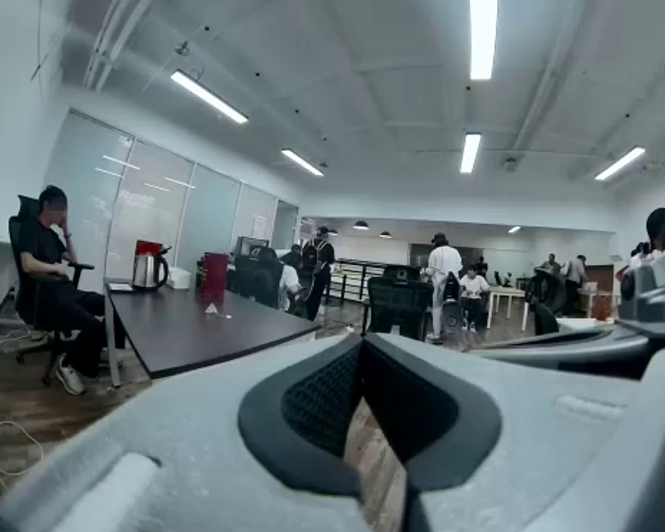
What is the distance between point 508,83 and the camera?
5.634 feet

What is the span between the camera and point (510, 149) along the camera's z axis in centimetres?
288.4

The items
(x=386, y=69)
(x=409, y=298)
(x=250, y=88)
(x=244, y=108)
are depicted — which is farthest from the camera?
(x=244, y=108)

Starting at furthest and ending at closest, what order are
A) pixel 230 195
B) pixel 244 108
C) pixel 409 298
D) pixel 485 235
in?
pixel 485 235, pixel 230 195, pixel 244 108, pixel 409 298

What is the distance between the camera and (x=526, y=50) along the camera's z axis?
1.12m

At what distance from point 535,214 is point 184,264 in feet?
22.99

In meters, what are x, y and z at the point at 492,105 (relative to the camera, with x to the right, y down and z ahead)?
(2.467, -2.463, 2.223)

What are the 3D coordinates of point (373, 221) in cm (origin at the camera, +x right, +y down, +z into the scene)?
(106.9, -116.8, 554.1)

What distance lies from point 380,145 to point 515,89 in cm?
300.1

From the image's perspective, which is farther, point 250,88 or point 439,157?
point 439,157

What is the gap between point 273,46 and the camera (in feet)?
6.81

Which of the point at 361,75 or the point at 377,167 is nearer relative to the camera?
the point at 361,75

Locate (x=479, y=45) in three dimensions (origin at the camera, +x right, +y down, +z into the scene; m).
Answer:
(1.112, -1.710, 0.905)

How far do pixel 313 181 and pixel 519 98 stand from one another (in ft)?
16.62

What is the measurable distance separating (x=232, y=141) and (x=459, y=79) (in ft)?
13.98

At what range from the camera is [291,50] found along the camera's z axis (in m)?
2.14

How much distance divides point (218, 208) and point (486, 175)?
577.6cm

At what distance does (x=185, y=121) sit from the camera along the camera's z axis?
2.91 meters

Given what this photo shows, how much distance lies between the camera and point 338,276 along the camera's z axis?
5401mm

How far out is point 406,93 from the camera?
8.669ft

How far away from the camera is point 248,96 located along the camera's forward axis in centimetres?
290.3

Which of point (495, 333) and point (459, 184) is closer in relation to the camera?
point (495, 333)

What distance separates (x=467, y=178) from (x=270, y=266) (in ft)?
15.02
